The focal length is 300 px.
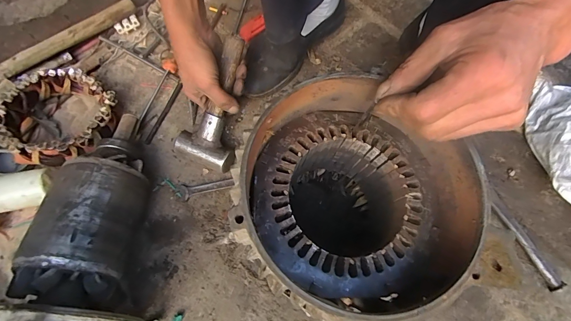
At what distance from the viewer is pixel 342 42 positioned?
1.899 feet

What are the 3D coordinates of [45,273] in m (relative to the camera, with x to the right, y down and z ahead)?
(-0.247, 0.116, 0.317)

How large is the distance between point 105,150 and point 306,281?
35.7cm

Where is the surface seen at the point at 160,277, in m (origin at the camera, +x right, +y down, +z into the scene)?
(-0.178, 0.168, 0.437)

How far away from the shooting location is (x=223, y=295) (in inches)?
16.74

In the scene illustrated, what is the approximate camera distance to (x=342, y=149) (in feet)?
1.095

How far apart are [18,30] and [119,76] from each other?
15.3 centimetres

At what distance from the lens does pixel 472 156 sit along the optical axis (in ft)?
0.820

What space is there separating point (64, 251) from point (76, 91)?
0.322m

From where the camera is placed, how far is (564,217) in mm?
460

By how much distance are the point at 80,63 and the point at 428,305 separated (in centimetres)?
66.2

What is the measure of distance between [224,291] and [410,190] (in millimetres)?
292

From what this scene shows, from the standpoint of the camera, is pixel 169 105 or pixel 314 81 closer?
pixel 314 81

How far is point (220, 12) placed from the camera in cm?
60.9

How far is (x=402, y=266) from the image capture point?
272mm

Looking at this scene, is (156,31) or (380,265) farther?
(156,31)

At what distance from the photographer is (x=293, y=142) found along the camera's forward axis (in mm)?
303

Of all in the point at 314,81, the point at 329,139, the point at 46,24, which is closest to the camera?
the point at 314,81

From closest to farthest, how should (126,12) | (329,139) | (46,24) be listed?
(329,139)
(46,24)
(126,12)

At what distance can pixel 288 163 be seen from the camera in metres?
0.293

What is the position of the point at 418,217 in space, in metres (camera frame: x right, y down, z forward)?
(0.128, 0.055, 0.288)

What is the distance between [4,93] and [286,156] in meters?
0.475
